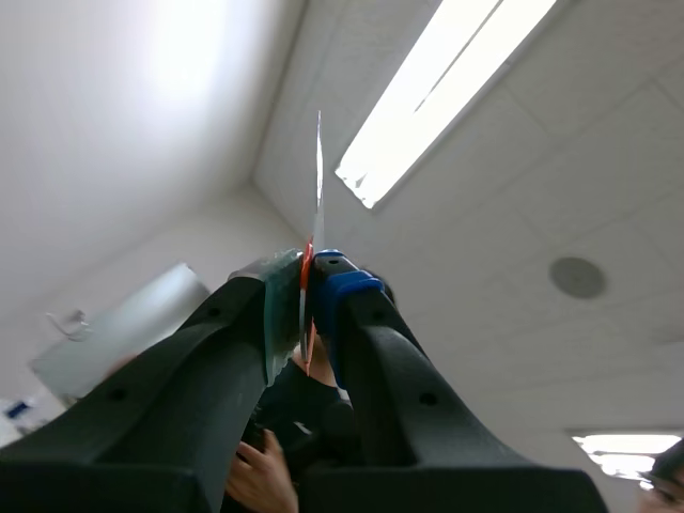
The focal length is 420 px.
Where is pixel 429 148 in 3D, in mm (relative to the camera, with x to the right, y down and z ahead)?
(300, -396, 1560)

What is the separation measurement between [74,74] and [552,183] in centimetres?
146.0

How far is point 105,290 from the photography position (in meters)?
2.189

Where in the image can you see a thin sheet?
(319, 182)

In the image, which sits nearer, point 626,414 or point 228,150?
point 626,414

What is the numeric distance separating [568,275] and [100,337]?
231.1 centimetres

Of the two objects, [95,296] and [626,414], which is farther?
[95,296]

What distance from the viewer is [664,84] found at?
1.001m

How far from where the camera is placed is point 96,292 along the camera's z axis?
217.1cm

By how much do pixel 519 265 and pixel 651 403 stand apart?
73.0 cm

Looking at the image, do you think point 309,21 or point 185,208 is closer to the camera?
point 309,21

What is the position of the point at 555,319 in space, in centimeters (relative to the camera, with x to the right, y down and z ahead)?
(82.0, 25.8, 165.0)

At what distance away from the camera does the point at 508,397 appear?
7.038ft

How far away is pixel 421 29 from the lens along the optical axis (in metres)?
1.330

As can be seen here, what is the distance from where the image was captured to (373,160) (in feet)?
5.959

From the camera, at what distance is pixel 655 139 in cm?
107.6

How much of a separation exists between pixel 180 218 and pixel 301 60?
3.808ft

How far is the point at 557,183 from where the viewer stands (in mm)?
1324
